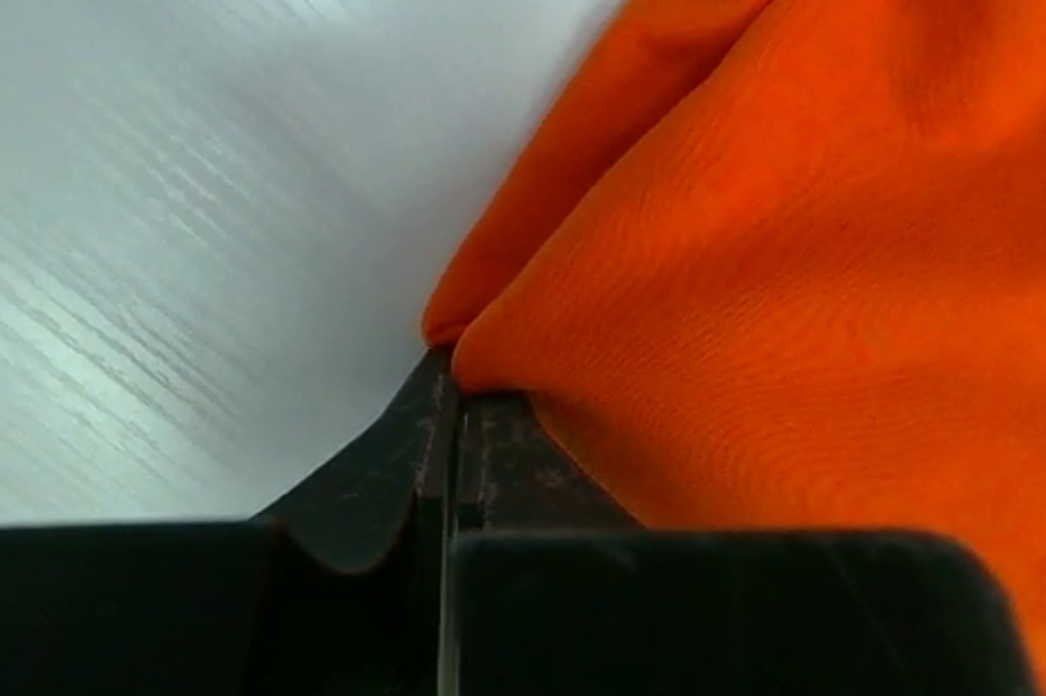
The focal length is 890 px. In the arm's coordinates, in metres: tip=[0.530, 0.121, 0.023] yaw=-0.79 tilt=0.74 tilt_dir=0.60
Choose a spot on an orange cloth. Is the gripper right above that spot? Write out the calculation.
Orange cloth: pixel (854, 245)
Going straight down, the gripper lands at: (473, 364)
Error right in the image ≈ 0.058 m
Error up in the image ≈ 0.021 m
Image right, in the arm's axes = (cos(yaw), sin(yaw)) = (cos(-0.79), sin(-0.79)) = (0.704, -0.710)
Image up, in the arm's axes = (-sin(yaw), cos(yaw)) = (0.710, 0.704)
Move = error right × image right + error up × image up = 0.058 × (0.704, -0.710) + 0.021 × (0.710, 0.704) = (0.056, -0.026) m
New position = tip + move = (0.530, 0.121) + (0.056, -0.026) = (0.586, 0.095) m
Distance to move = √(0.056² + (-0.026)²) = 0.062 m
Lined up (within 0.02 m)? 0.062 ≥ 0.02, so no
